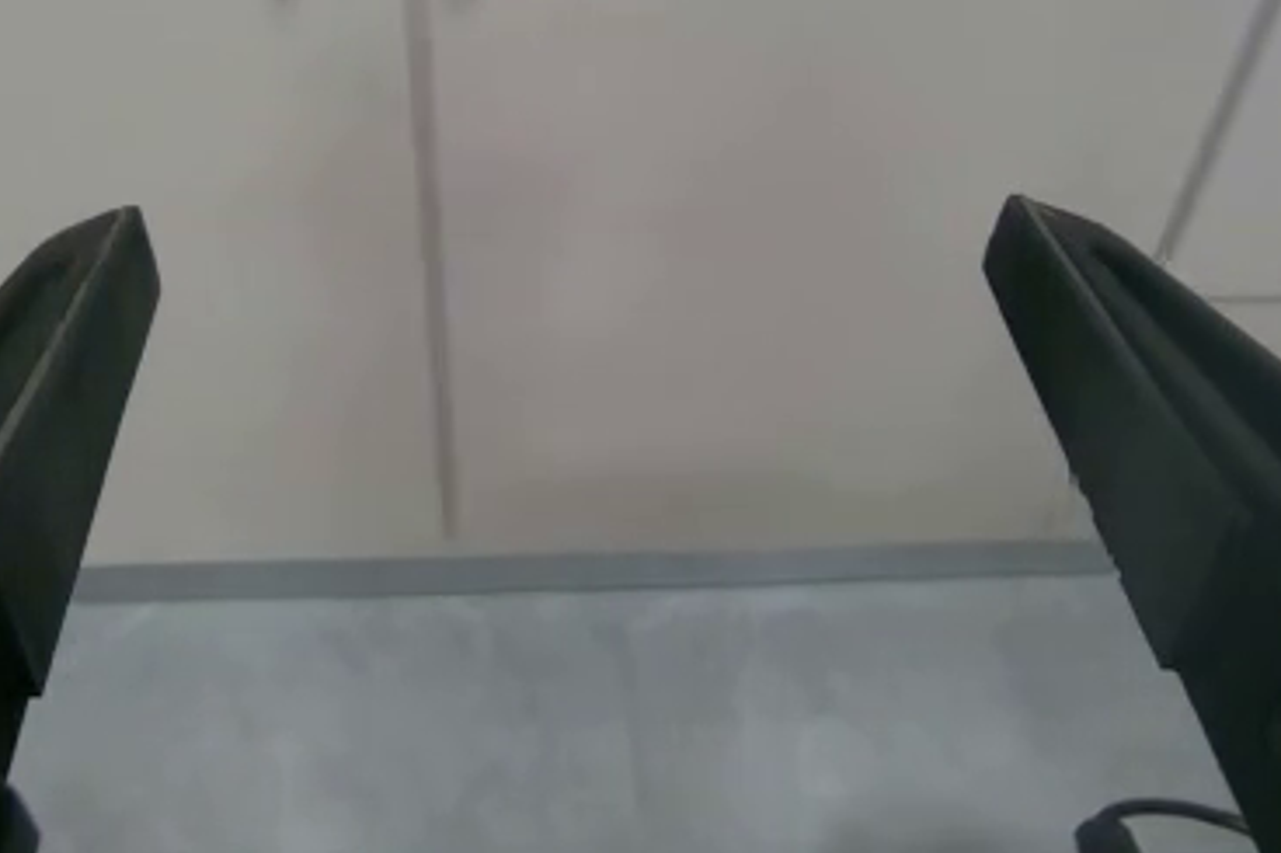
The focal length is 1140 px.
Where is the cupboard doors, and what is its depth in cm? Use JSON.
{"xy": [781, 102], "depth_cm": 56.6}
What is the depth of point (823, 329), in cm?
66.2
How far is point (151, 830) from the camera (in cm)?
74.5
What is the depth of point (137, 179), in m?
0.585
